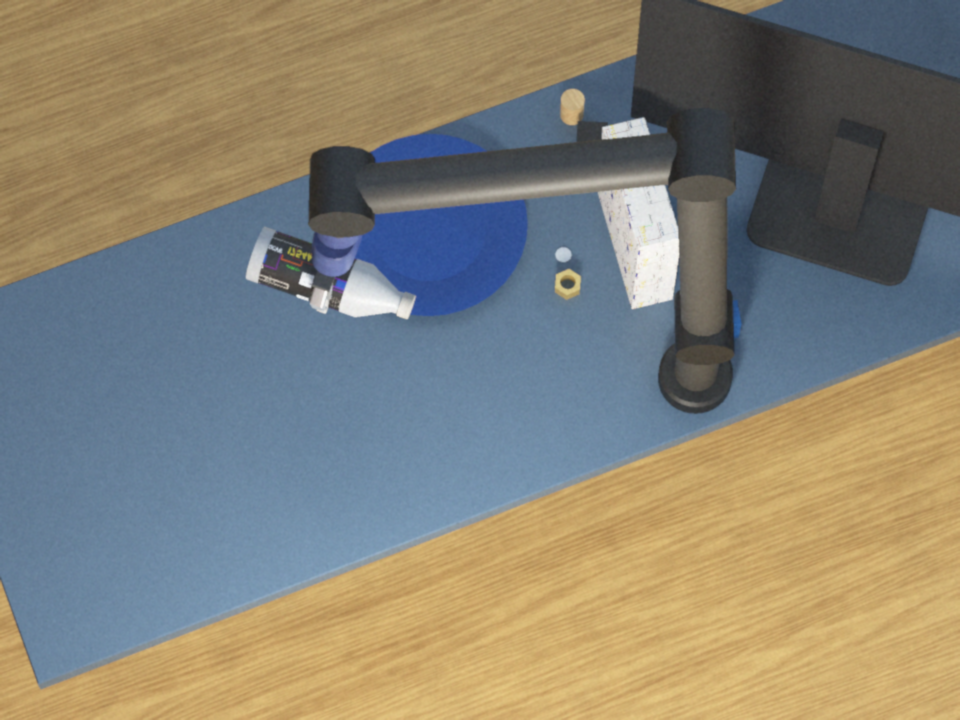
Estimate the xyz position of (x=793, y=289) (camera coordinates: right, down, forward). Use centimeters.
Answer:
(41.0, -9.2, 401.5)

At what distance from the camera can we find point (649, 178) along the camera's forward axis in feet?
10.807

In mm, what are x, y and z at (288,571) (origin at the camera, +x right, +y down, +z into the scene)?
(-242, 268, 3887)

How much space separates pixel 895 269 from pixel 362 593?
3.718ft

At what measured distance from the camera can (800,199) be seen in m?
4.048

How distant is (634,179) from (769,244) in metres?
0.761

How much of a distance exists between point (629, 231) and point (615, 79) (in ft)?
1.123

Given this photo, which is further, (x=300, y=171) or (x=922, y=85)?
(x=300, y=171)

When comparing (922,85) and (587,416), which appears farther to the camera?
(587,416)

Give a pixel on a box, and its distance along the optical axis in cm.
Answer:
(642, 232), 381.7 cm

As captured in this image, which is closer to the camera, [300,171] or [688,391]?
[688,391]

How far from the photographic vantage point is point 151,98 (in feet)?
16.512

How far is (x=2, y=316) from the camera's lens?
157.82 inches

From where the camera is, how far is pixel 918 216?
403.8 cm

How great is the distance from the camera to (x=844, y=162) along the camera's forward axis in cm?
384.3

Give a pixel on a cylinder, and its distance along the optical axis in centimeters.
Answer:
[572, 106], 405.6 centimeters

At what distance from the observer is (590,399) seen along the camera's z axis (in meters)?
3.964

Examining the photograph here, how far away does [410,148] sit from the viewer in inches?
160.28

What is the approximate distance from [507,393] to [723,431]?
0.931 m
